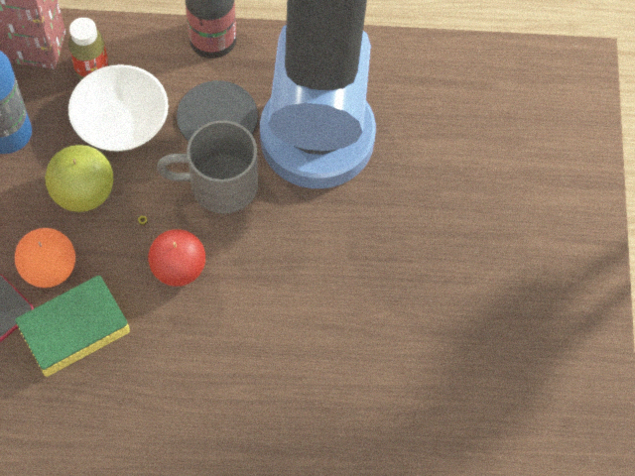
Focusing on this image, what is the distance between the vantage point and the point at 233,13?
1603mm

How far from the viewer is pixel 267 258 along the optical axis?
154.3cm

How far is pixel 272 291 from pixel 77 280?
22.2 cm

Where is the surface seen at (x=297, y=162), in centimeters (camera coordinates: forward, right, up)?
(155.8, -2.4, 8.8)

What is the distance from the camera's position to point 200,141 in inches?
60.68

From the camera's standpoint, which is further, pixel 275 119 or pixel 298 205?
pixel 298 205

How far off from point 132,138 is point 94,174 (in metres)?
0.106

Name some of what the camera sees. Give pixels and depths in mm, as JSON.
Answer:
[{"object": "bottle", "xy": [86, 48], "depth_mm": 1572}, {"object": "mug", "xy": [218, 161], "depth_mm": 1590}]

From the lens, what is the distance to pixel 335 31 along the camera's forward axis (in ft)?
4.369

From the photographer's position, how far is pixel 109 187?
1.533 m

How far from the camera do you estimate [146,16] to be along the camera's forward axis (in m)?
1.679

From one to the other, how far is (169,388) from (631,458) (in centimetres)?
51.0

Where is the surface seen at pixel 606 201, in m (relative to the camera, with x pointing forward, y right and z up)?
(1.585, 0.342, 0.043)

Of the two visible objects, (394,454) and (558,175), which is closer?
(394,454)

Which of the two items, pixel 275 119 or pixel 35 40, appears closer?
pixel 275 119

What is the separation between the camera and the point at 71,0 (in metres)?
2.771

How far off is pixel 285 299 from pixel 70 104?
34.8 centimetres

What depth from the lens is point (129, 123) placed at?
1609 mm
